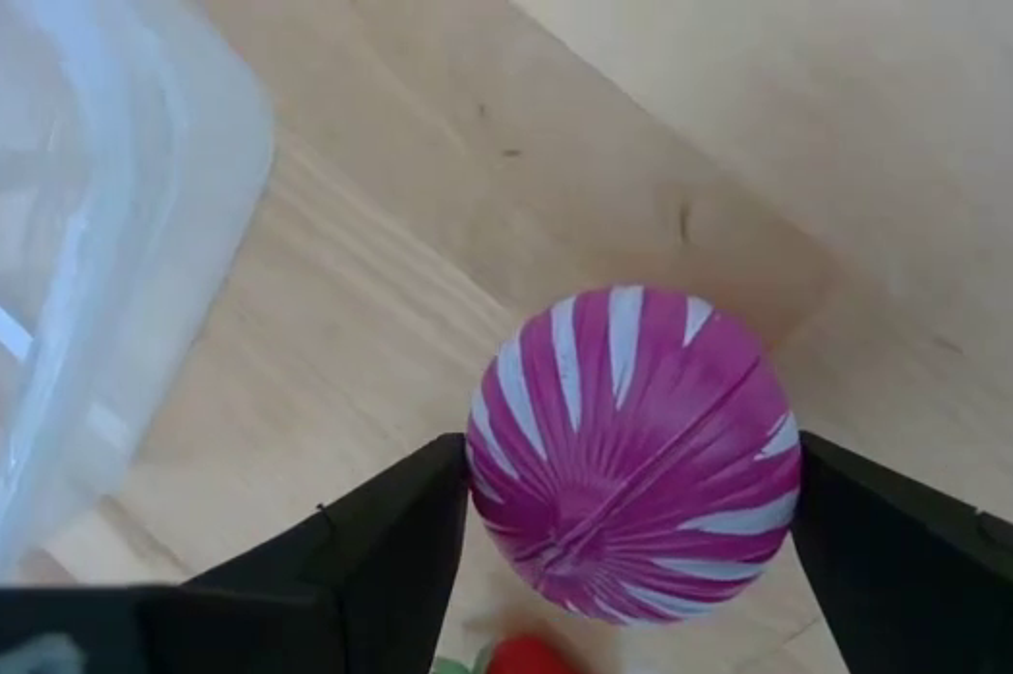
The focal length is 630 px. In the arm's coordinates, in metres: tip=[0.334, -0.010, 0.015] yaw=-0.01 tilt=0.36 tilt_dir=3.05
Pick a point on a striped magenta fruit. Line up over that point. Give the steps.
Striped magenta fruit: at (635, 452)
Going straight down, the gripper lands at: (622, 458)
Error right in the picture: about 0.007 m
Error up in the picture: about 0.011 m
Picture right, in the arm's axes = (cos(yaw), sin(yaw)) = (cos(-0.01), sin(-0.01)) = (1.000, -0.010)
Picture up, in the arm's axes = (-sin(yaw), cos(yaw)) = (0.010, 1.000)
Move = error right * picture right + error up * picture up = 0.007 * (1.000, -0.010) + 0.011 * (0.010, 1.000) = (0.007, 0.011) m
Goal = tip + move = (0.334, -0.010) + (0.007, 0.011) = (0.341, 0.001) m
Distance to move = sqrt(0.007^2 + 0.011^2) = 0.013 m
Already lined up (within 0.02 m)? 0.013 < 0.02, so yes
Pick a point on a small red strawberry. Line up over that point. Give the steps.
Small red strawberry: at (524, 667)
Going straight down, the gripper lands at: (622, 458)
Error right in the picture: about -0.023 m
Error up in the picture: about -0.063 m
Picture right, in the arm's axes = (cos(yaw), sin(yaw)) = (cos(-0.01), sin(-0.01)) = (1.000, -0.010)
Picture up, in the arm's axes = (-sin(yaw), cos(yaw)) = (0.010, 1.000)
Move = error right * picture right + error up * picture up = -0.023 * (1.000, -0.010) + (-0.063) * (0.010, 1.000) = (-0.024, -0.063) m
Goal = tip + move = (0.334, -0.010) + (-0.024, -0.063) = (0.310, -0.073) m
Distance to move = sqrt((-0.024)^2 + (-0.063)^2) = 0.067 m
Already lined up (within 0.02 m)? 0.067 >= 0.02, so no
